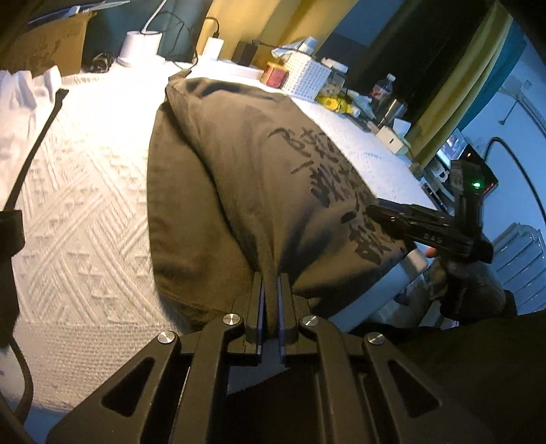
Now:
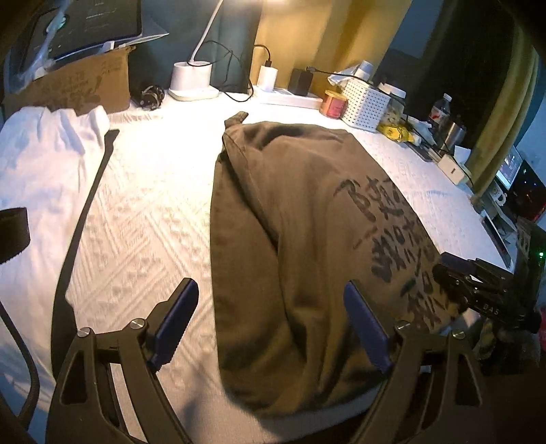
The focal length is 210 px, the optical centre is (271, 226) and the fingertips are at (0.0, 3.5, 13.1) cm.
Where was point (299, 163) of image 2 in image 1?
[236, 110]
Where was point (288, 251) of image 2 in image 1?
[224, 171]
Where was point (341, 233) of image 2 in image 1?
[277, 162]
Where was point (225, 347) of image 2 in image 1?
[162, 264]
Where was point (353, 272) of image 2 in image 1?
[292, 190]
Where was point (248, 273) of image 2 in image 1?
[184, 196]
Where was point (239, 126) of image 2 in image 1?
[182, 79]
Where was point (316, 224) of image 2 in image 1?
[252, 154]
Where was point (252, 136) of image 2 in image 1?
[193, 87]
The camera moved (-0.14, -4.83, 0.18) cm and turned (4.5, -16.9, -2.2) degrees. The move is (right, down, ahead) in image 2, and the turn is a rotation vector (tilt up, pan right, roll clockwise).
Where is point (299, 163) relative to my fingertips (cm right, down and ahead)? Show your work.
In image 1: (236, 110)
Lens distortion: too large to triangulate
Depth ≈ 22.5 cm
Right of the camera ≈ 3.1 cm
Down from the camera ≈ -6.9 cm
From the fingertips = (right, down, depth) − fingertips = (3.1, -6.9, 22.5) − (0.0, 3.5, 13.1) = (3.1, -10.4, 9.4) cm
Would closing now pinch that exact spot? no
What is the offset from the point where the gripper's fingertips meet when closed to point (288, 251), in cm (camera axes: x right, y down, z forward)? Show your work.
In image 1: (224, 171)
Lens distortion: small
Corrected for the turn = (224, 171) rotated by (-4.5, 16.9, 2.2) degrees = (289, 189)
Parallax in y = 189 − 251 = -62 px
Pixels from centre = 189 − 226 = -37 px
Depth = (focal length × move down − pixels from centre × move ahead) / parallax = (210 × (-4.83) − (-37) × 0.18) / (-62) = (-1014.3 − (-6.66)) / (-62) = -1007.64 / (-62) = 16.3 cm
Right of the camera = (x − centre x) × depth / focal length = (288 − 271) × 16.3 / 210 = 1.3 cm
Down from the camera = (y − centre y) × depth / focal length = (251 − 226) × 16.3 / 210 = 1.9 cm
From the fingertips = (right, down, depth) − fingertips = (1.3, 1.9, 16.3) − (0.0, 3.5, 13.1) = (1.3, -1.6, 3.2) cm
Would closing now pinch that exact spot? no
